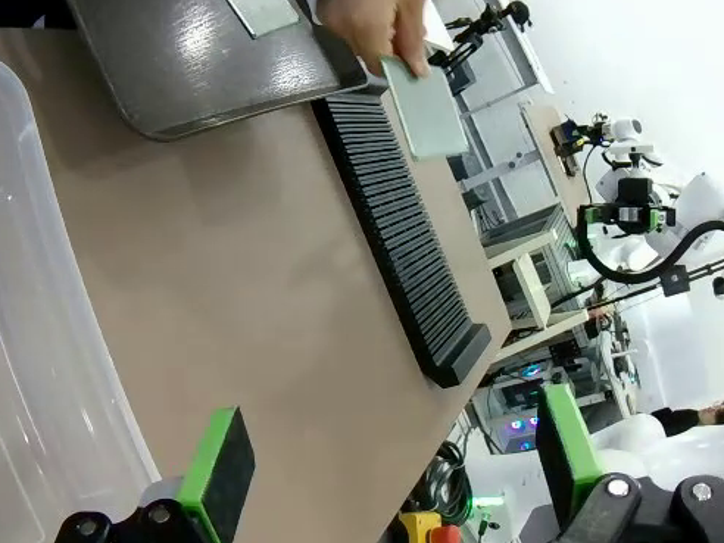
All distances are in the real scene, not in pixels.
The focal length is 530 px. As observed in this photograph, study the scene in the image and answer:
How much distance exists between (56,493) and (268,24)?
1.674 ft

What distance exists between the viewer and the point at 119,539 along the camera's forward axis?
0.305ft

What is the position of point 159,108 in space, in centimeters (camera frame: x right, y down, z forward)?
(-16.1, -12.8, 38.9)

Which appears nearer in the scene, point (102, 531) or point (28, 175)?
point (102, 531)

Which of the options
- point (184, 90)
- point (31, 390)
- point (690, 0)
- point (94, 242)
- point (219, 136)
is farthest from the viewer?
point (690, 0)

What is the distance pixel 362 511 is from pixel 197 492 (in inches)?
19.15

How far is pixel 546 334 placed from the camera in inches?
100.14

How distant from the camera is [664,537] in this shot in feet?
0.291

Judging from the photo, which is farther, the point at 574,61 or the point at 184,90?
the point at 574,61

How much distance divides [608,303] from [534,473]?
1960mm

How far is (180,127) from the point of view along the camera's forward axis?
1.320 ft

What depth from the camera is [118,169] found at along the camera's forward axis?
0.415 metres

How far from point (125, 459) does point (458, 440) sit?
0.887 metres

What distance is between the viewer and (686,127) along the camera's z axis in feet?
10.468

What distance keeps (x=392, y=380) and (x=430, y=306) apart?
0.144 meters

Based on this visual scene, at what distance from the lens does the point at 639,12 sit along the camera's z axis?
3104 millimetres

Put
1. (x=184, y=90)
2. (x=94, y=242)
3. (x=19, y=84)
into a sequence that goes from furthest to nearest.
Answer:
(x=184, y=90)
(x=94, y=242)
(x=19, y=84)

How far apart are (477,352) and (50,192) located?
677 mm

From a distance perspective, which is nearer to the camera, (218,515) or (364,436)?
(218,515)

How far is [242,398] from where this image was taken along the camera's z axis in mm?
457

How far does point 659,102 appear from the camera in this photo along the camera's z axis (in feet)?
10.590

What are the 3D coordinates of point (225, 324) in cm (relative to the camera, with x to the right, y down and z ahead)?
(-12.3, 4.8, 47.0)

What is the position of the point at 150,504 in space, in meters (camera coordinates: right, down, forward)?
(-0.046, 0.050, 0.101)
